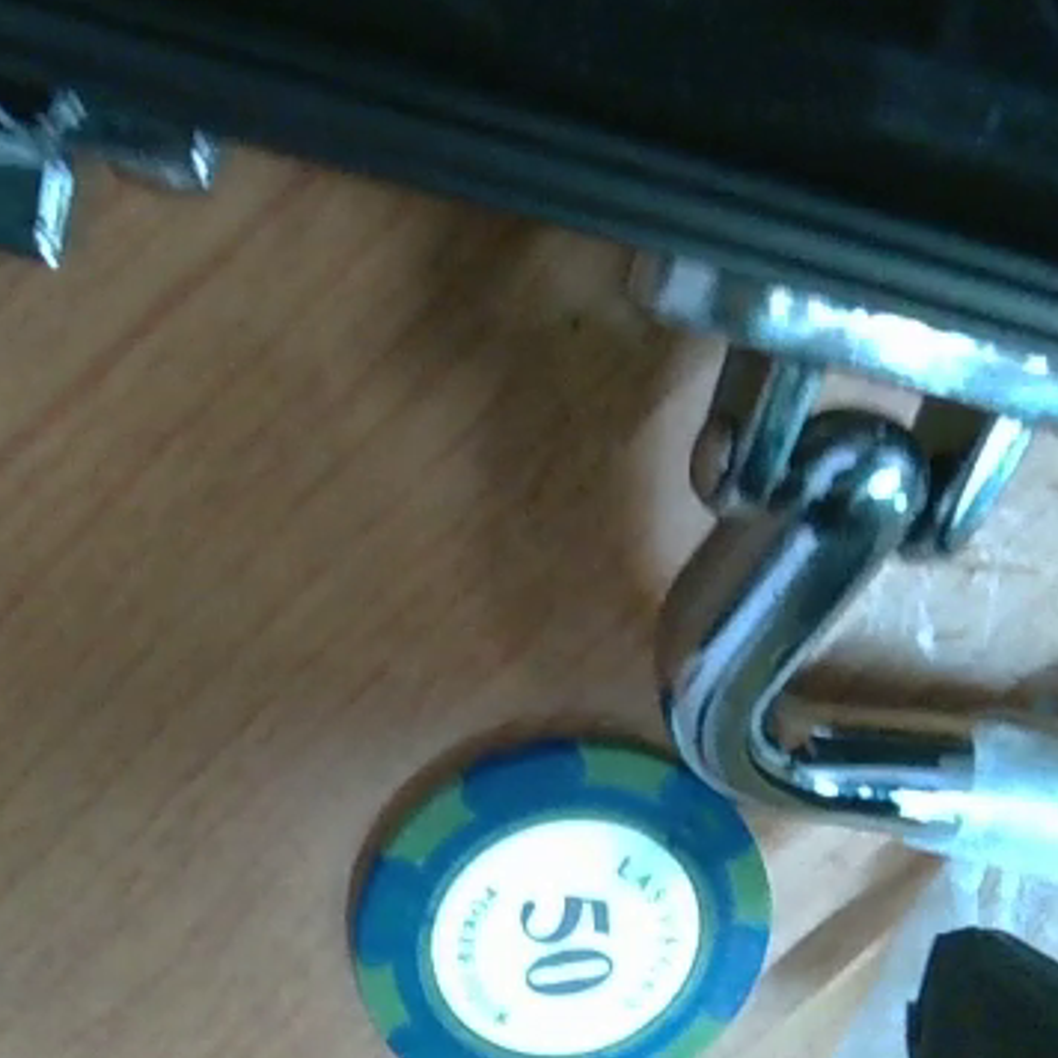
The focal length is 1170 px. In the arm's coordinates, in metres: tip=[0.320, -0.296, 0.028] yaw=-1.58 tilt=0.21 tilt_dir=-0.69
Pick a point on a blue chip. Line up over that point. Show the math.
Blue chip: pixel (566, 949)
Spot straight below the gripper: (408, 921)
Gap right in the picture: about 0.015 m
Gap up in the picture: about -0.004 m
Picture right, in the arm's axes = (cos(yaw), sin(yaw)) = (cos(-1.58), sin(-1.58)) = (-0.009, -1.000)
Picture up, in the arm's axes = (-sin(yaw), cos(yaw)) = (1.000, -0.009)
Move = gap right * picture right + gap up * picture up = 0.015 * (-0.009, -1.000) + (-0.004) * (1.000, -0.009) = (-0.004, -0.015) m
Target = tip + move = (0.320, -0.296) + (-0.004, -0.015) = (0.316, -0.311) m
Length of the move = sqrt((-0.004)^2 + (-0.015)^2) = 0.016 m
Lined up already (within 0.02 m)? 0.016 < 0.02, so yes
